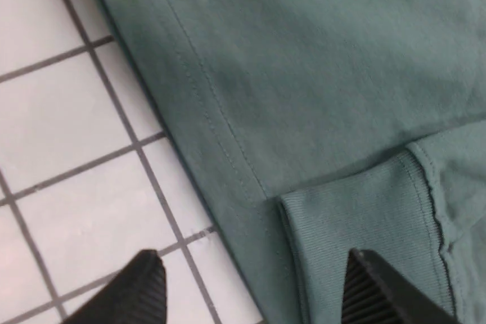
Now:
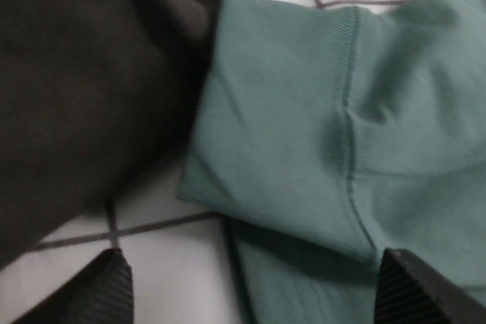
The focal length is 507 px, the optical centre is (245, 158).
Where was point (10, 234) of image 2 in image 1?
out of view
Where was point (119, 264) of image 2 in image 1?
on the gripper
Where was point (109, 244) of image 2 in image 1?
on the gripper
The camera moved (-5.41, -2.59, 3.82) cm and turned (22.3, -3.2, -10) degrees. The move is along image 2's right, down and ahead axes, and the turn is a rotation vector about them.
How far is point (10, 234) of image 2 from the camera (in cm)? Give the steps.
Same point in image 1: out of view, so can't triangulate
Depth by eye ≈ 14.1 cm
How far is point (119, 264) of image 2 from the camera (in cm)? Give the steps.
Same point in image 1: it moves with the camera, so can't triangulate
Depth by eye ≈ 10.5 cm
